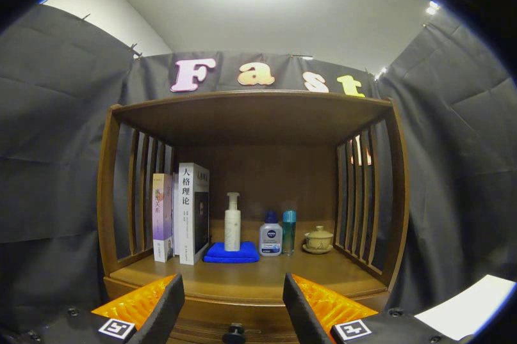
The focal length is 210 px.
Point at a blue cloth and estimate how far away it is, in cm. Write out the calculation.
Position in the image: (247, 255)
Opposite edges: (207, 252), (257, 252)
Size in the image = 257 − 207 = 50 px
Real size ≈ 12.3 cm
Depth = focal length × real size ÷ size in the image = 210 × 12.3 ÷ 50 = 51.7 cm
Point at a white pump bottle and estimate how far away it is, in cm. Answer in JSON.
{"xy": [232, 213], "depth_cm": 54.9}
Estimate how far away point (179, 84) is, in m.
1.244
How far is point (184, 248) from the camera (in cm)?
45.9
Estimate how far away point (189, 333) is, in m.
0.296
